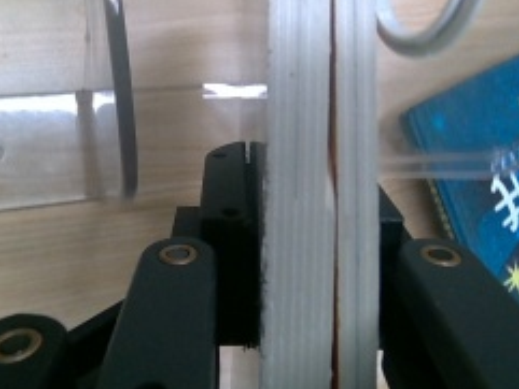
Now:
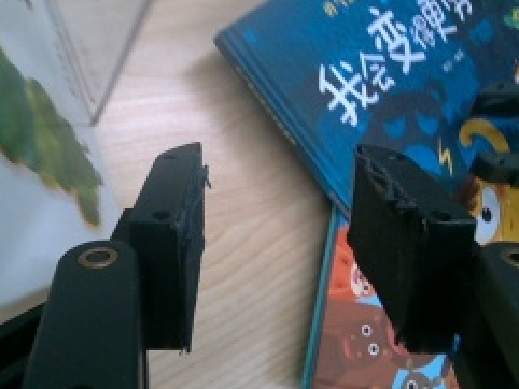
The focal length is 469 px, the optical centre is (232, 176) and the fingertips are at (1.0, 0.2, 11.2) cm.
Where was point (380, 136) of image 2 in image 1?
out of view
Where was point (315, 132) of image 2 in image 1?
[475, 231]
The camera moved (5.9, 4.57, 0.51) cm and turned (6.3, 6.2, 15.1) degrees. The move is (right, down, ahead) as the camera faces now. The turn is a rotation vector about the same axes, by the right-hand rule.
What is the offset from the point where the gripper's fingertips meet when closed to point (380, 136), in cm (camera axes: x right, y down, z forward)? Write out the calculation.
Match in image 1: out of view, so can't triangulate
Depth ≈ 24.7 cm
Right of the camera = (x - centre x) × depth / focal length = (380 - 232) × 24.7 / 469 = 7.8 cm
Down from the camera = (y - centre y) × depth / focal length = (136 - 176) × 24.7 / 469 = -2.1 cm
From the fingertips = (right, down, depth) - fingertips = (7.8, -2.1, 24.7) - (1.0, 0.2, 11.2) = (6.8, -2.3, 13.5) cm
If I closed now, would that point be between the fingertips? no
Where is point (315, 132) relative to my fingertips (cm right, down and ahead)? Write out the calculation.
Match in image 1: (475, 231)
Lens distortion: small
With the camera's turn undone = (475, 231) rotated by (-6.3, -6.2, -15.1) degrees = (429, 223)
Shift in x = 429 - 315 = 114 px
Pixels from centre = 429 - 232 = 197 px
Depth = (focal length × move right - pixels from centre × move ahead) / shift = (469 × 5.9 - 197 × 0.51) / 114 = (2767.1 - 100.47) / 114 = 2666.63 / 114 = 23.4 cm
Right of the camera = (x - centre x) × depth / focal length = (315 - 232) × 23.4 / 469 = 4.1 cm
Down from the camera = (y - centre y) × depth / focal length = (132 - 176) × 23.4 / 469 = -2.2 cm
From the fingertips = (right, down, depth) - fingertips = (4.1, -2.2, 23.4) - (1.0, 0.2, 11.2) = (3.1, -2.4, 12.2) cm
If I closed now, would that point be between the fingertips? no
